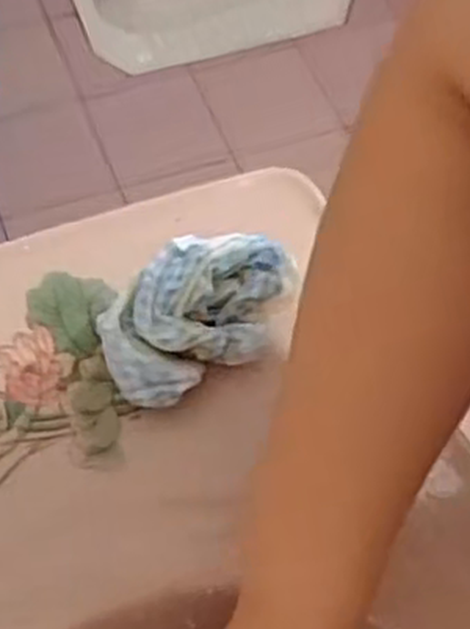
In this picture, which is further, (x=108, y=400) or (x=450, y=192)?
(x=108, y=400)

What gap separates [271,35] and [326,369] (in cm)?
131.2

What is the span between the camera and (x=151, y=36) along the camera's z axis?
148.4 centimetres

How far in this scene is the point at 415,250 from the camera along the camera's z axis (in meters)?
0.333

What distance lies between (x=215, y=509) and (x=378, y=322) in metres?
0.131

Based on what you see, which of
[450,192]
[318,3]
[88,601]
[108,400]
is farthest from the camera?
[318,3]

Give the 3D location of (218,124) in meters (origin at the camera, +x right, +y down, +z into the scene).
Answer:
(-0.030, -0.284, 1.464)

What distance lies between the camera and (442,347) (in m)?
0.343

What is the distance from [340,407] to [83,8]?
1.271 meters

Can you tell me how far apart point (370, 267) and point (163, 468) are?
0.148 meters

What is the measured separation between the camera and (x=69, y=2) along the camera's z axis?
1539 millimetres

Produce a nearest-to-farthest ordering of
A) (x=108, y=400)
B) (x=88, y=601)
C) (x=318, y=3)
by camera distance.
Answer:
(x=88, y=601) < (x=108, y=400) < (x=318, y=3)

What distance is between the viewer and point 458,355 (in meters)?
0.344

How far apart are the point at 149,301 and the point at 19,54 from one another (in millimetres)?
1075

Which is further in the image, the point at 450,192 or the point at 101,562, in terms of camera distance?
the point at 101,562

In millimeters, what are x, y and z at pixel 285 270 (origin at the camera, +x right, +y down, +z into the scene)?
(24, -20, 458)

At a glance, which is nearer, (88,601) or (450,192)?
(450,192)

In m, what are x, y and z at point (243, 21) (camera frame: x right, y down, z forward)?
(0.007, -0.452, 1.531)

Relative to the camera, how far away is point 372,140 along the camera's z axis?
336 mm

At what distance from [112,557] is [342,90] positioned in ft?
4.029

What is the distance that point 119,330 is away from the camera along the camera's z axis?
1.391 ft

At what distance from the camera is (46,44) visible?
1.399 meters

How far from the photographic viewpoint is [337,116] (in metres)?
1.520
